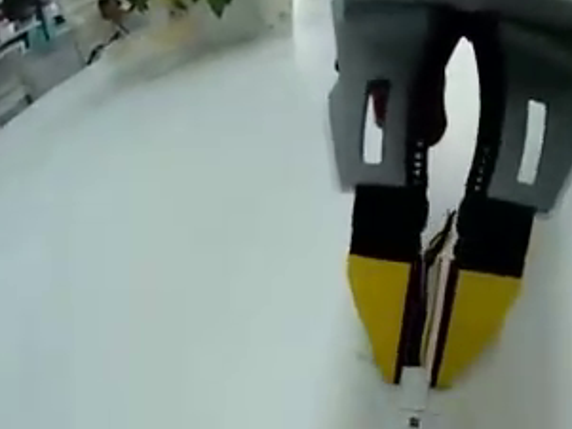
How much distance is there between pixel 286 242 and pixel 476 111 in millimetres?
205

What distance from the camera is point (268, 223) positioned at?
0.230 meters

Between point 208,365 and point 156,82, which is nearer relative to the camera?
point 208,365

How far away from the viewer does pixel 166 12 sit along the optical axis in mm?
605

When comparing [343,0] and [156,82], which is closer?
[343,0]

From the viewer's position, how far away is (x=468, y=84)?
13.80 inches

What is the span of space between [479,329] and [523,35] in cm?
9.6

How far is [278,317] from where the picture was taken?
174 mm

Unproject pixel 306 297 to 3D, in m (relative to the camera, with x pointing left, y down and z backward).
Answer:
(-0.009, 0.037, -0.180)

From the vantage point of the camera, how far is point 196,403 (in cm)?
14.9

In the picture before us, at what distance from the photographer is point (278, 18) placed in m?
0.632

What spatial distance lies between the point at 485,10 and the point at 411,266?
85 mm

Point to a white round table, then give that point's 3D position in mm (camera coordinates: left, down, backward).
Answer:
(92, 300), at (119, 44, -216)

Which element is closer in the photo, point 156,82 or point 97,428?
point 97,428

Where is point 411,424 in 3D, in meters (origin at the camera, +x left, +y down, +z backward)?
(-0.039, 0.070, -0.116)

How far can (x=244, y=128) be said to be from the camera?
346 millimetres

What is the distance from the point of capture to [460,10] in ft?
0.346

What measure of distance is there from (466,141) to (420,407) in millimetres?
205
